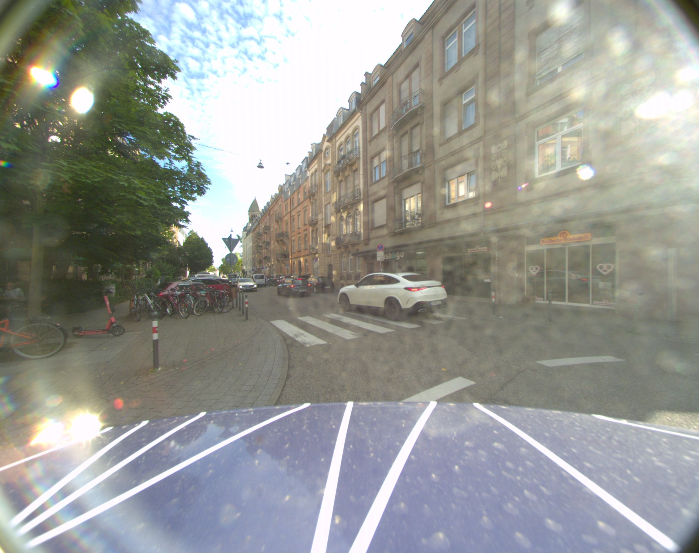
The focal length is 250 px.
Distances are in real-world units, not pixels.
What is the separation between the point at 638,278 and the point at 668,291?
648 mm

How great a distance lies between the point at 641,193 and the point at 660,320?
3665 millimetres

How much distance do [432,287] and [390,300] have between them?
1.38m

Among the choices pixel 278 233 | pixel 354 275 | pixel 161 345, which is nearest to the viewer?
pixel 161 345

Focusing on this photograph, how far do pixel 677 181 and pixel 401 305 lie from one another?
26.4 feet

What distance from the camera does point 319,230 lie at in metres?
29.0

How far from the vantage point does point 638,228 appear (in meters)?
7.20

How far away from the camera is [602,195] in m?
7.91

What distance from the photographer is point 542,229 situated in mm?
8405

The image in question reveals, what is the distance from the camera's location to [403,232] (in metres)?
15.8

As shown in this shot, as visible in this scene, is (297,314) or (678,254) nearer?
(678,254)

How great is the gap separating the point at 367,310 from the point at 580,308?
25.3ft

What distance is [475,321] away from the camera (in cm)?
811

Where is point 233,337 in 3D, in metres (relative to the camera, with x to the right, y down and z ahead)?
(-3.29, 1.62, 6.89)

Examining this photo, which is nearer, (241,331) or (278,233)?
(241,331)

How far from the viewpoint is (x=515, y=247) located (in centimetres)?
1016

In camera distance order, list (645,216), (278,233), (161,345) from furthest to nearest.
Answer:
(278,233) → (645,216) → (161,345)

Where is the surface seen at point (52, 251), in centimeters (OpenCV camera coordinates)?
(-1022, -94, 842)

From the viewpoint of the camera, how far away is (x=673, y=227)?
6.64 meters

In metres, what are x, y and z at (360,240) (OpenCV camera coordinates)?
(0.82, -3.35, 21.06)

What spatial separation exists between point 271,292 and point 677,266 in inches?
961

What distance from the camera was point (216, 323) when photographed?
29.4ft

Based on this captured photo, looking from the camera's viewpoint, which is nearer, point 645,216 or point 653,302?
point 645,216
